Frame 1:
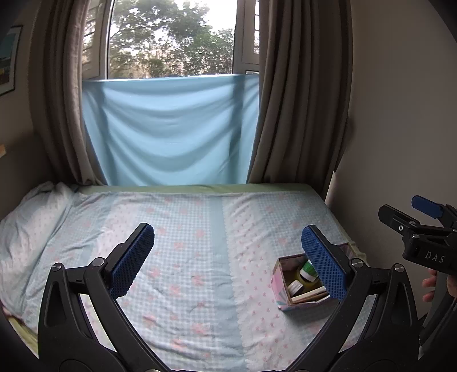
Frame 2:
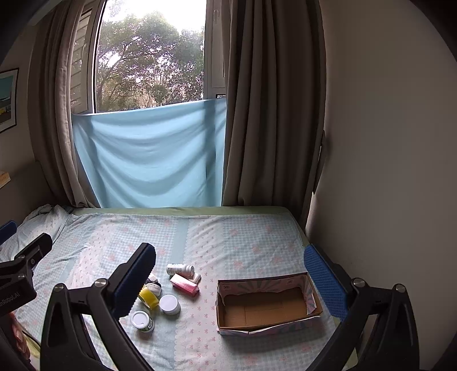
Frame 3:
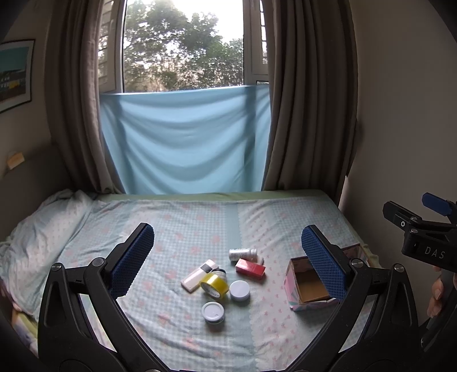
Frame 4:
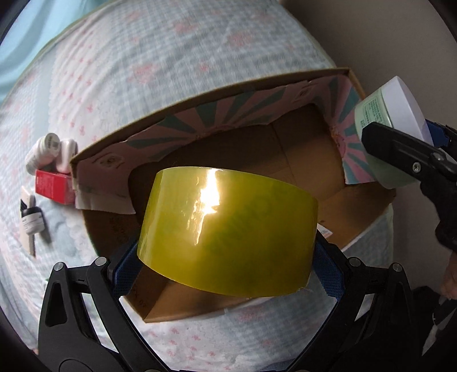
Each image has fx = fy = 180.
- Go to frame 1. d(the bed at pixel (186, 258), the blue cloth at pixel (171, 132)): 64.0 cm.
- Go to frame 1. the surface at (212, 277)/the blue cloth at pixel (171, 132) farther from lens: The blue cloth at pixel (171, 132).
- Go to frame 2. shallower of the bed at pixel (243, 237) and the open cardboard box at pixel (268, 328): The open cardboard box.
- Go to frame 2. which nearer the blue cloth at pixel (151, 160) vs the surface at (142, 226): The surface at (142, 226).
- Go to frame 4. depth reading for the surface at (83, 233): 18.1 cm.
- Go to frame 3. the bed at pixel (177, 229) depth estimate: 76.5 cm.
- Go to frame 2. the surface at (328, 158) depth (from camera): 74.5 cm.
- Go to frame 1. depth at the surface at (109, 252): 54.6 cm.
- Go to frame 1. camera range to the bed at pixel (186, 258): 56.9 cm.
